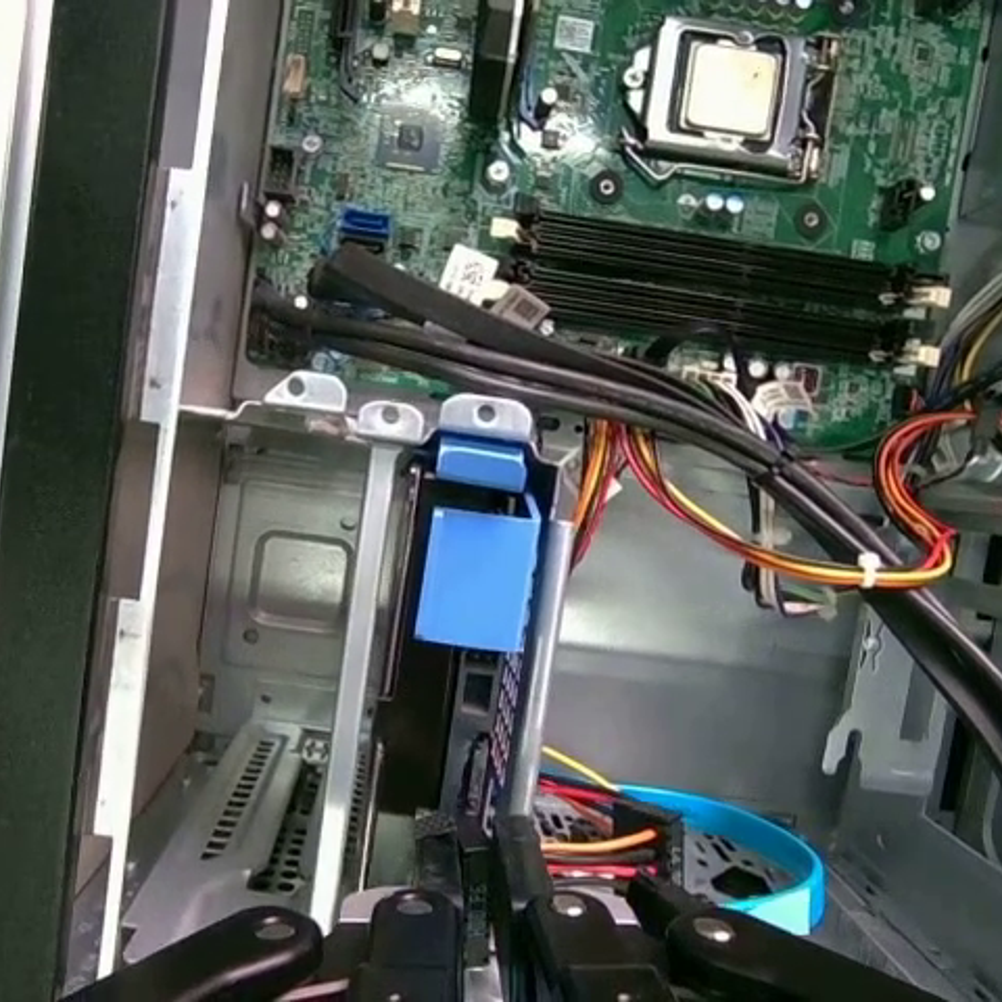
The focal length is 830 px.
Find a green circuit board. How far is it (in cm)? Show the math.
Position in the image: (904, 88)
Endpoints: (272, 147), (959, 147)
Span in pixels = 959 - 272 = 687 px
Actual span ~ 24.7 cm
Distance = focal length * actual span / span in pixels = 830 * 24.7 / 687 = 29.8 cm
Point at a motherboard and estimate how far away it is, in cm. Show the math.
Position in the image: (712, 172)
Endpoints: (267, 132), (947, 229)
Span in pixels = sqrt((947 - 267)**2 + (229 - 132)**2) = 687 px
Actual span ~ 24.8 cm
Distance = focal length * actual span / span in pixels = 830 * 24.8 / 687 = 30.0 cm
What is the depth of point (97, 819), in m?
0.151
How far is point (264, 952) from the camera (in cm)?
9.7
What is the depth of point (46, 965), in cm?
14.6
